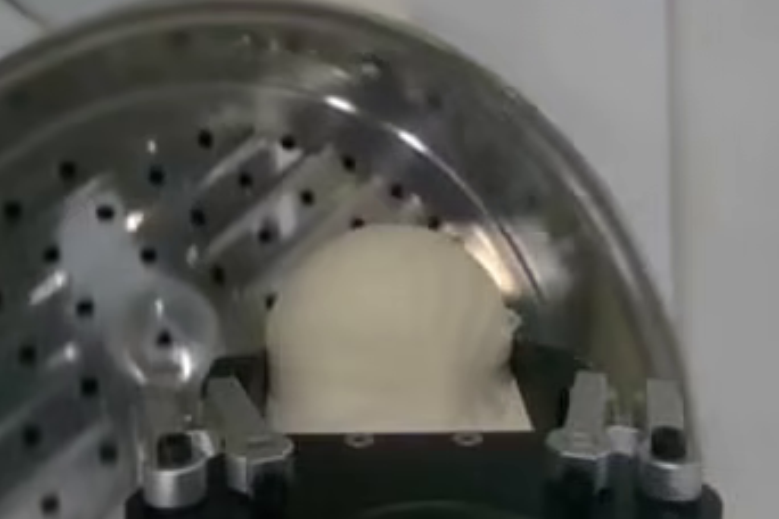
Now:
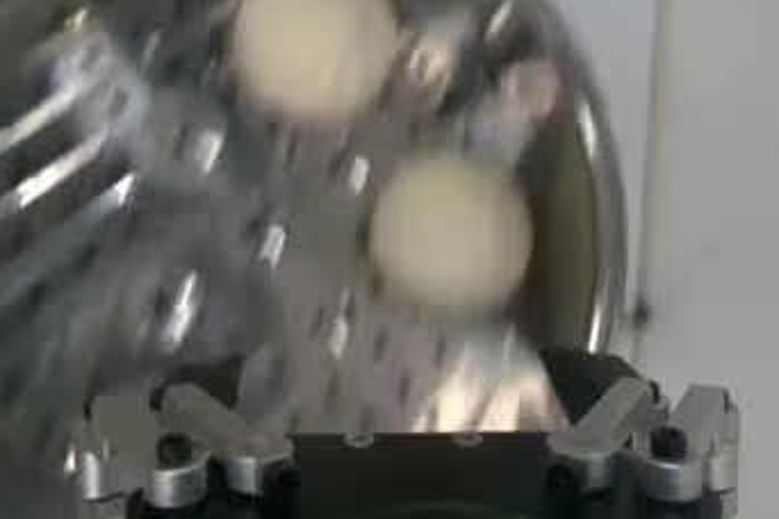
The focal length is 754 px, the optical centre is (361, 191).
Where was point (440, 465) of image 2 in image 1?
on the gripper
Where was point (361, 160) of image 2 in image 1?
hidden
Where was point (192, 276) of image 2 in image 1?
hidden
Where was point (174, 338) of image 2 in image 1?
out of view
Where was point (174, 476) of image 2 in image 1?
on the gripper
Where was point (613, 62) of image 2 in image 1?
[628, 172]
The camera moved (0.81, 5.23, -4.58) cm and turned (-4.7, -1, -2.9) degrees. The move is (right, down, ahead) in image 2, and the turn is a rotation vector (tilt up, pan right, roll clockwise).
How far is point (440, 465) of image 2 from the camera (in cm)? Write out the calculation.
Same point in image 1: it moves with the camera, so can't triangulate
Depth: about 15.4 cm
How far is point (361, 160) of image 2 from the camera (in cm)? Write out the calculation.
Same point in image 1: hidden, so can't triangulate
Depth: about 36.0 cm
